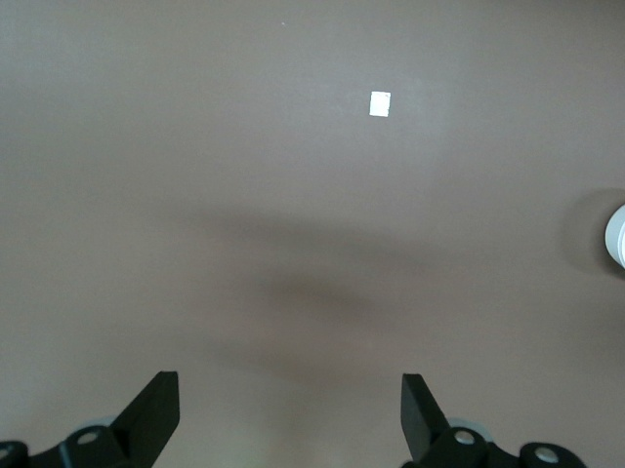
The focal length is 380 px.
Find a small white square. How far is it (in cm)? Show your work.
Location: (380, 103)
Opposite edges: (378, 116), (381, 91)
Size in the image = sqrt((381 - 378)^2 + (116 - 91)^2) = 25 px
True size ≈ 3.2 cm
Depth = focal length * true size / size in the image = 380 * 3.2 / 25 = 48.6 cm
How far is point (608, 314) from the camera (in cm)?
53.8
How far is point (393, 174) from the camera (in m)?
0.52
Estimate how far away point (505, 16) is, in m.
0.46
